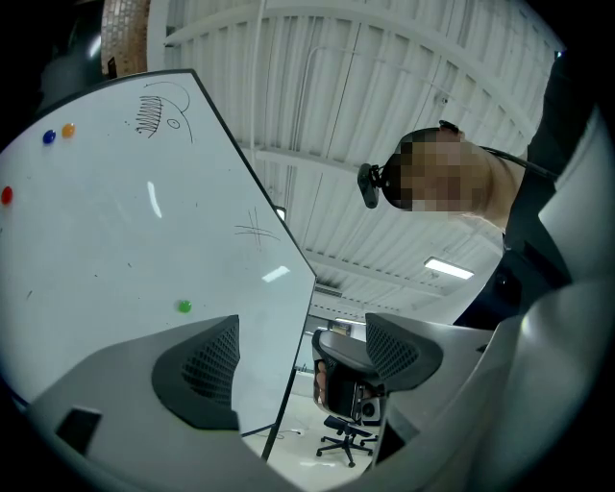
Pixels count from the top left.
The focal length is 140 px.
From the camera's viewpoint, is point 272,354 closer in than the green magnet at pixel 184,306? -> no
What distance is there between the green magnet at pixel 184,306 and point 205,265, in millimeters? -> Approximately 112 mm.
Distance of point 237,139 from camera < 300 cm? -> yes
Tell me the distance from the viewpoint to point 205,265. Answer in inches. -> Maybe 12.8 in.
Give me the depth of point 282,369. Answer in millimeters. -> Close to 553 mm.
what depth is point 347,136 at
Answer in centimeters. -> That's 125.5 cm.
